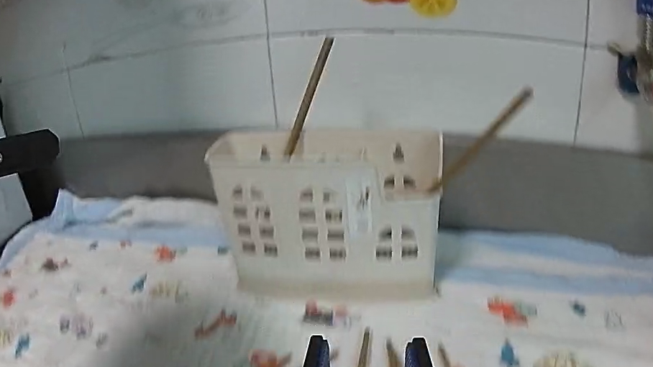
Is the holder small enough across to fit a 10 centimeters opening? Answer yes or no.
No.
